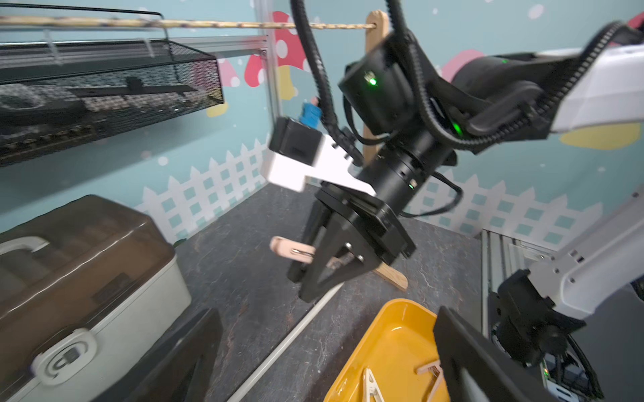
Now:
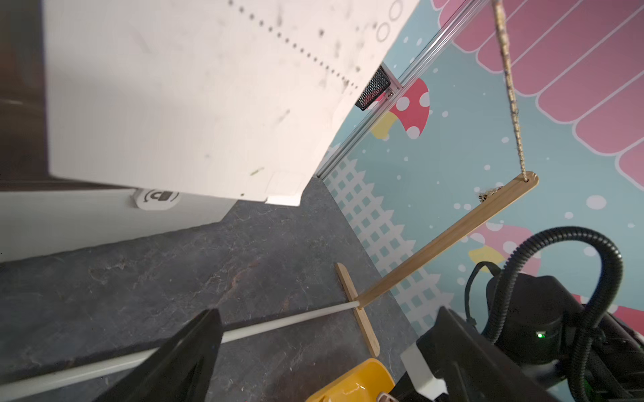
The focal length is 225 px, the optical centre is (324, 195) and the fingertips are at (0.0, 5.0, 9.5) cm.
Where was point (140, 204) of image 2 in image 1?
[52, 383]
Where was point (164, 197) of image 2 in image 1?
[73, 357]
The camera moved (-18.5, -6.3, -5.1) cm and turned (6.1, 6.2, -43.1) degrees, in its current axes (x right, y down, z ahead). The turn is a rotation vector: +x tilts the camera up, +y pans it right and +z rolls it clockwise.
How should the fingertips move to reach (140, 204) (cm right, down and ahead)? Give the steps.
Same point in image 1: (52, 383)
Lens distortion: small
Without the rotation = (52, 383) rotated by (-6.1, -6.2, 43.1) degrees = (-117, 149)
Shift in x = -117 - 140 = -257 px
Pixels from centre = -117 - 324 = -441 px
Depth = (focal length · move right - pixels from centre · move ahead) / shift = (225 · (-18.5) - (-441) · (-5.1)) / (-257) = (-4162.5 - 2249.1) / (-257) = -6411.6 / (-257) = 24.9 cm
Right of the camera = (x - centre x) · depth / focal length = (140 - 324) · 24.9 / 225 = -20.4 cm
Down from the camera = (y - centre y) · depth / focal length = (204 - 195) · 24.9 / 225 = 1.0 cm
Offset = (right, down, depth) - fingertips = (-20.4, 1.0, 24.9) - (0.0, 5.0, 9.5) = (-20.4, -4.0, 15.4) cm
Between the fingers? no
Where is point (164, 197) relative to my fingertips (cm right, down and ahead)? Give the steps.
Same point in image 1: (73, 357)
Lens distortion: small
Without the rotation = (73, 357) rotated by (-6.1, -6.2, 43.1) degrees = (-66, 144)
Shift in x = -66 - 164 = -230 px
Pixels from centre = -66 - 324 = -390 px
Depth = (focal length · move right - pixels from centre · move ahead) / shift = (225 · (-18.5) - (-390) · (-5.1)) / (-230) = (-4162.5 - 1989) / (-230) = -6151.5 / (-230) = 26.7 cm
Right of the camera = (x - centre x) · depth / focal length = (164 - 324) · 26.7 / 225 = -19.0 cm
Down from the camera = (y - centre y) · depth / focal length = (197 - 195) · 26.7 / 225 = 0.2 cm
Offset = (right, down, depth) - fingertips = (-19.0, 0.2, 26.7) - (0.0, 5.0, 9.5) = (-19.0, -4.8, 17.2) cm
Between the fingers? no
